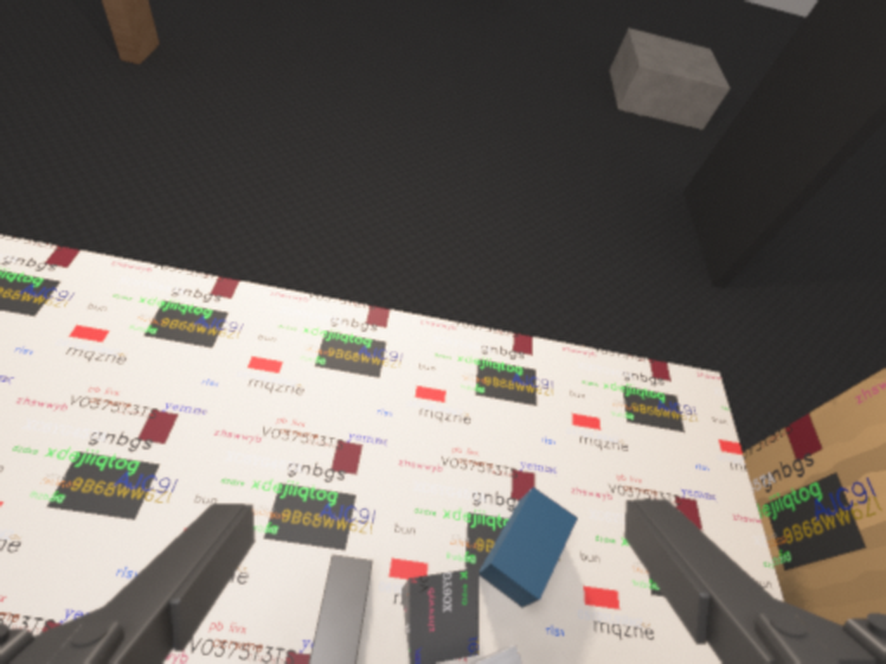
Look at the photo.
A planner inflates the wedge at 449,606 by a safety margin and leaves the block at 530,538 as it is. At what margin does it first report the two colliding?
1.0 cm
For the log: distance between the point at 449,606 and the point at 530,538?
7.7 cm
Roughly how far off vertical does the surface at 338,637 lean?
90°
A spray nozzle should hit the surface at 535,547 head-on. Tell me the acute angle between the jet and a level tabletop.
90°
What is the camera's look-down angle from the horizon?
52°
